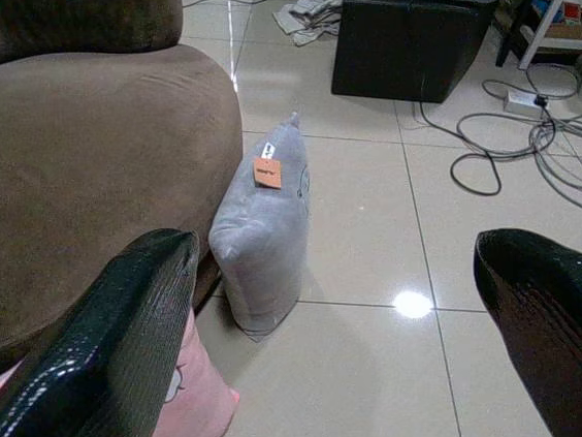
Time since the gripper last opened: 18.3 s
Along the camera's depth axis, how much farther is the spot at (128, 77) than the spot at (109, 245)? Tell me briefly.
It's 19.6 cm deeper.
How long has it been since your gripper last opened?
18.3 s
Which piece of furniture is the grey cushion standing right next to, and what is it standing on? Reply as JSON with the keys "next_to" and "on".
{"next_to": "brown sofa", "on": "floor"}
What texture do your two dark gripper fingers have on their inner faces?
Fine ridged lines
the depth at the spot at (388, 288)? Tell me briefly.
It's 91.5 cm away.
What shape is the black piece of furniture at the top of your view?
It is boxy, like a cube with flat sides.
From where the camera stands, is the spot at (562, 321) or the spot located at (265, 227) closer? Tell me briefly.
The closer one is the spot at (562, 321).
